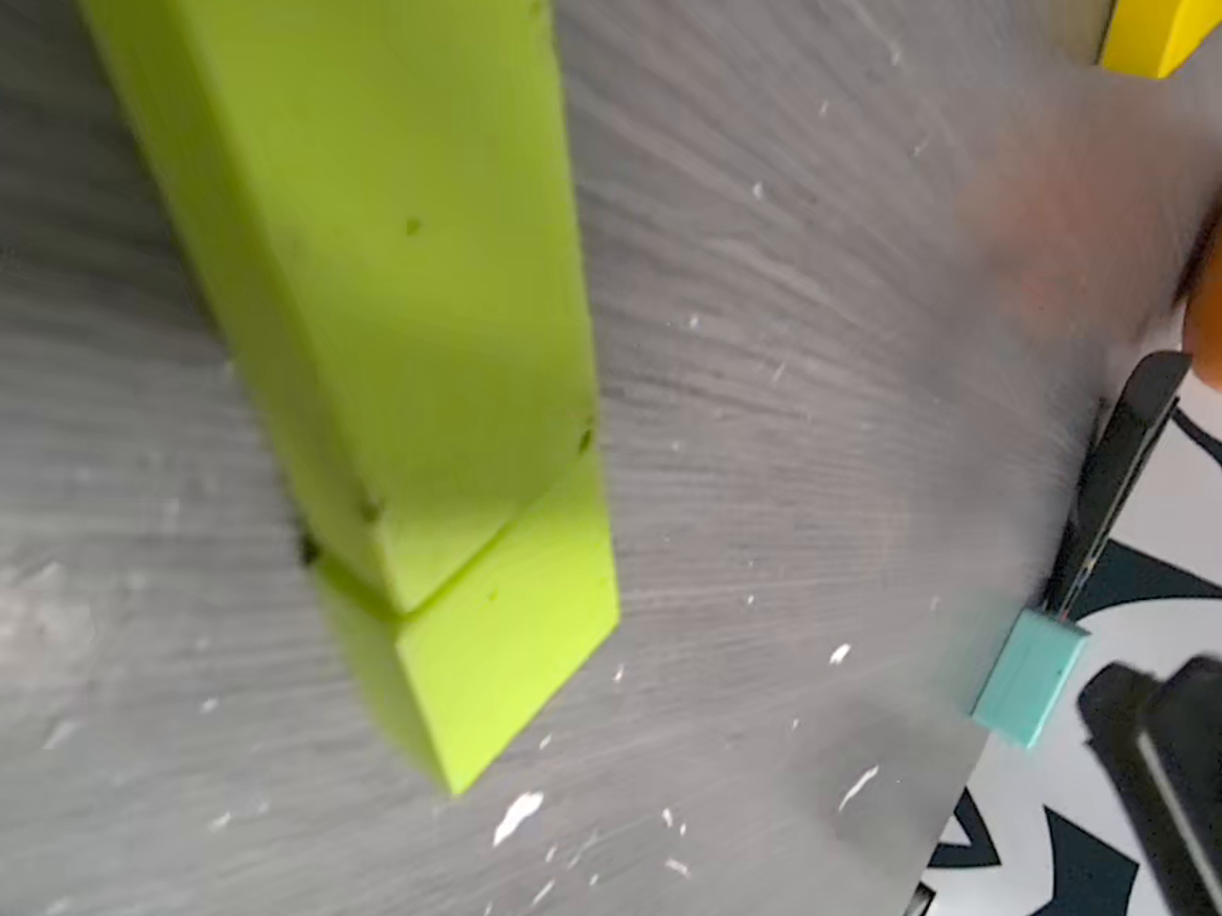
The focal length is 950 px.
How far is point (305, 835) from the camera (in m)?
0.115
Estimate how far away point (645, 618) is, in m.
0.161
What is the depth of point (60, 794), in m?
0.085
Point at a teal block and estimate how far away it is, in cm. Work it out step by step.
Position in the image: (1033, 676)
Edge pixels: (1000, 738), (1058, 616)
Size in pixels = √((1058 - 1000)² + (738 - 616)²) = 135 px
Real size ≈ 6.5 cm
Depth = focal length × real size / size in pixels = 950 × 6.5 / 135 = 45.7 cm
